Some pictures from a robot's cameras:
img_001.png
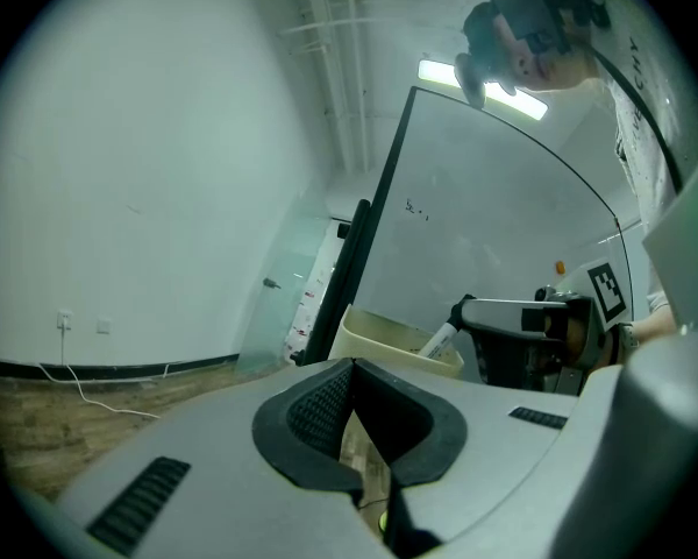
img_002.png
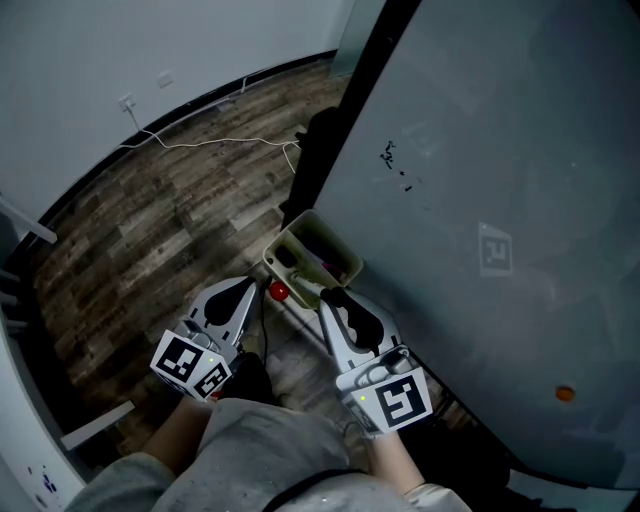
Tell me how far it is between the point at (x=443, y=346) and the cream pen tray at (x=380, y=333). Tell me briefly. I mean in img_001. 2.6 inches or so.
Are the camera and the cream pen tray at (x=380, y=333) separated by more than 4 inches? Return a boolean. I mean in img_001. True
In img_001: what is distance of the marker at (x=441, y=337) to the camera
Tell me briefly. 5.9 inches, roughly.
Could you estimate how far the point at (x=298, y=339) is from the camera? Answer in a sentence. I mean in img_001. The point at (x=298, y=339) sits about 91.4 inches away.
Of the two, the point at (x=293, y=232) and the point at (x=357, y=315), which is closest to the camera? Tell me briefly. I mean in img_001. The point at (x=357, y=315), it seems.
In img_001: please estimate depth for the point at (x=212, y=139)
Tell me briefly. Looks like 33.9 inches.
